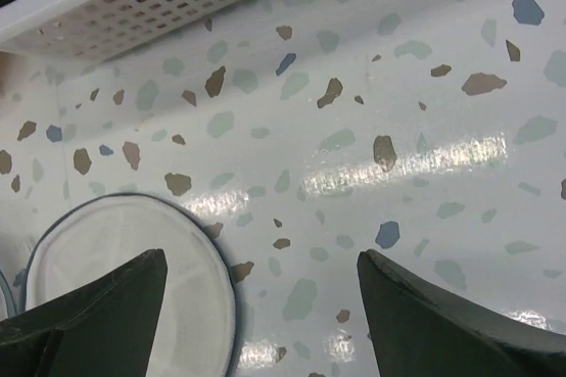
- Which side of the fingers is the white basket at 97,11 on, and how far over? A rough figure will do. Answer in a sentence.
- The side offset from the fingertips to the white basket at 97,11 works out to 80 mm to the left.
- Determine if the end effector, advanced 300 mm along its pointing direction, would still be short of the white basket at 97,11.
- Nope
